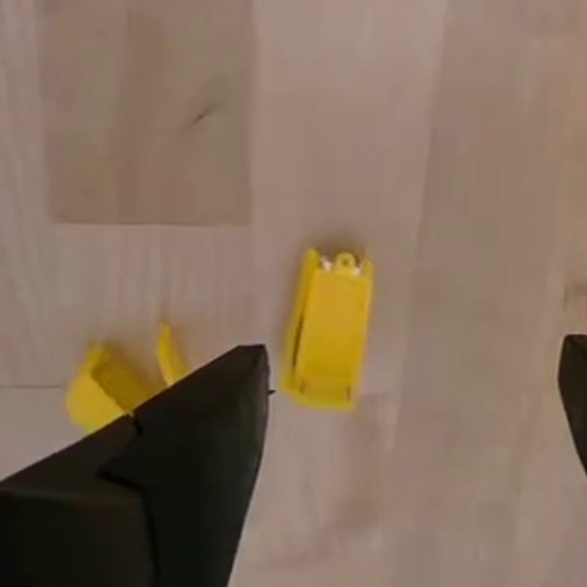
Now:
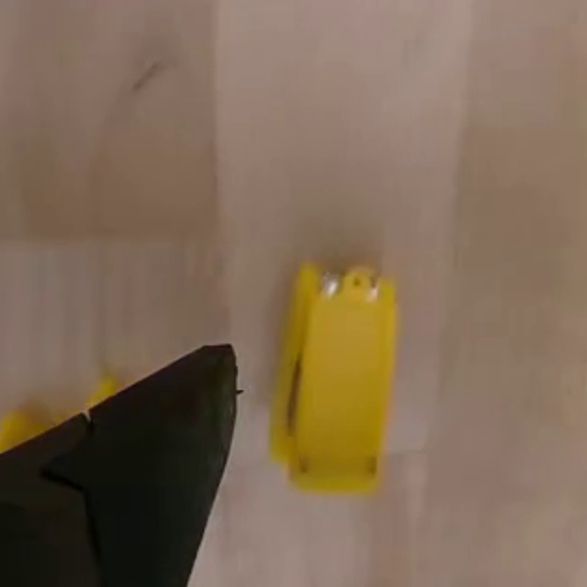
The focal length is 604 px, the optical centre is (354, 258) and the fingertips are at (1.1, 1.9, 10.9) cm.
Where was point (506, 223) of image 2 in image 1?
[460, 225]
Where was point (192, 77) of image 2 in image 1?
[236, 115]
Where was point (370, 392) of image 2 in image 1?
[353, 341]
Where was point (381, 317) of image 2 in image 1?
[362, 288]
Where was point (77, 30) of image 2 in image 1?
[159, 80]
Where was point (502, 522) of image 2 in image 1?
[457, 454]
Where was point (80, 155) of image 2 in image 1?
[155, 165]
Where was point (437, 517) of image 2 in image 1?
[405, 448]
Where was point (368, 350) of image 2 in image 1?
[352, 311]
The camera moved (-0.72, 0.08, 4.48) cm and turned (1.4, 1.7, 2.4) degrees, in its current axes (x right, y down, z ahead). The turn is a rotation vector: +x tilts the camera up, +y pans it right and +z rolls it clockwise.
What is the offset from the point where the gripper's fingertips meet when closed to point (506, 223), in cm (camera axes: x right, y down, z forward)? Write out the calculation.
In image 1: (460, 225)
Lens distortion: small
Without the rotation = (460, 225) rotated by (-1.4, -1.7, -2.4) degrees = (440, 236)
Shift in x = 440 − 506 = -66 px
Pixels from centre = 440 − 354 = 86 px
Depth = (focal length × move right − pixels from centre × move ahead) ÷ shift = (604 × (-0.72) − 86 × 4.48) ÷ (-66) = (-434.88 − 385.28) ÷ (-66) = -820.16 ÷ (-66) = 12.4 cm
Right of the camera = (x − centre x) × depth ÷ focal length = (506 − 354) × 12.4 ÷ 604 = 3.1 cm
Down from the camera = (y − centre y) × depth ÷ focal length = (223 − 258) × 12.4 ÷ 604 = -0.7 cm
Offset = (right, down, depth) − fingertips = (3.1, -0.7, 12.4) − (1.1, 1.9, 10.9) = (2.0, -2.6, 1.5) cm
Between the fingers? no
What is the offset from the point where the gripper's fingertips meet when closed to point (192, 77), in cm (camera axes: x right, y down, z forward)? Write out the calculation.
In image 1: (236, 115)
Lens distortion: small
Without the rotation = (236, 115) rotated by (-1.4, -1.7, -2.4) degrees = (212, 135)
Shift in y = 135 − 77 = 58 px
Pixels from centre = 135 − 258 = -123 px
Depth = (focal length × move down − pixels from centre × move ahead) ÷ shift = (604 × 0.08 − (-123) × 4.48) ÷ 58 = (48.32 − (-551.04)) ÷ 58 = 599.36 ÷ 58 = 10.3 cm
Right of the camera = (x − centre x) × depth ÷ focal length = (192 − 354) × 10.3 ÷ 604 = -2.8 cm
Down from the camera = (y − centre y) × depth ÷ focal length = (77 − 258) × 10.3 ÷ 604 = -3.1 cm
Offset = (right, down, depth) − fingertips = (-2.8, -3.1, 10.3) − (1.1, 1.9, 10.9) = (-3.9, -5.0, -0.6) cm
Between the fingers? no
